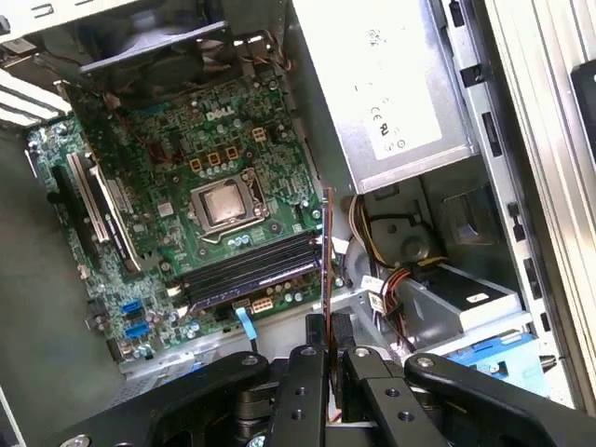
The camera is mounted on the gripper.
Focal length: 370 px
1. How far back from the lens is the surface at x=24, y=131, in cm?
34.5
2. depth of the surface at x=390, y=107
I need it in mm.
221
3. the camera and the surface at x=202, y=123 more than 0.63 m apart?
no
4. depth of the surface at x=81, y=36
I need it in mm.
210
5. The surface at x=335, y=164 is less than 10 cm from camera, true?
no
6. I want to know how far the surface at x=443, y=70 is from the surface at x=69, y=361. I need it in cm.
35.9
